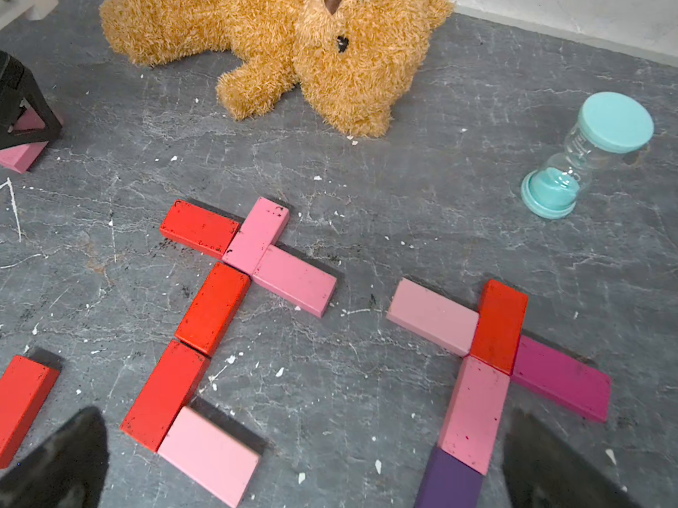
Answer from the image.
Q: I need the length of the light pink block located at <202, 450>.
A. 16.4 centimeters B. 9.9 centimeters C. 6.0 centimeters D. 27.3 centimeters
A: C. 6.0 centimeters
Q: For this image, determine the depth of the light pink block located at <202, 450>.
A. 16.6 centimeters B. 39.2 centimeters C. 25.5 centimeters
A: C. 25.5 centimeters
